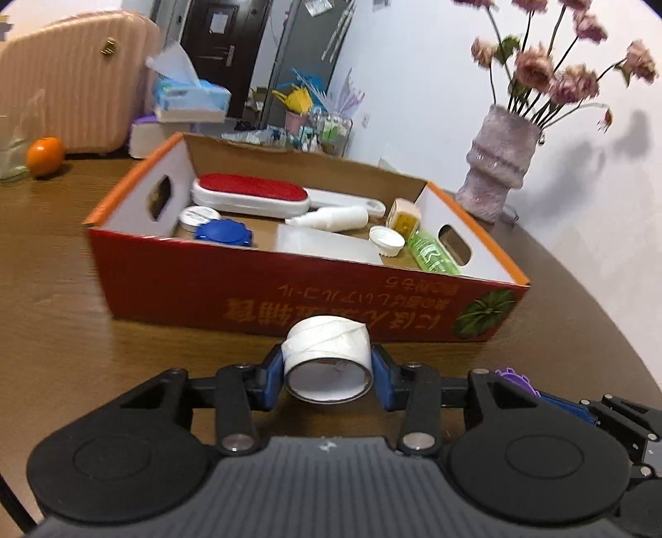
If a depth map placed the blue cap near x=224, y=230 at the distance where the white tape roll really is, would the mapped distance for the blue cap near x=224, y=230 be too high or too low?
too low

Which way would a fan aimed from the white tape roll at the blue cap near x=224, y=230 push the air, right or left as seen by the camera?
left

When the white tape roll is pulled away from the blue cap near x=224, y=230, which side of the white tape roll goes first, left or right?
right

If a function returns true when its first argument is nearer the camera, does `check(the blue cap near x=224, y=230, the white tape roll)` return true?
no

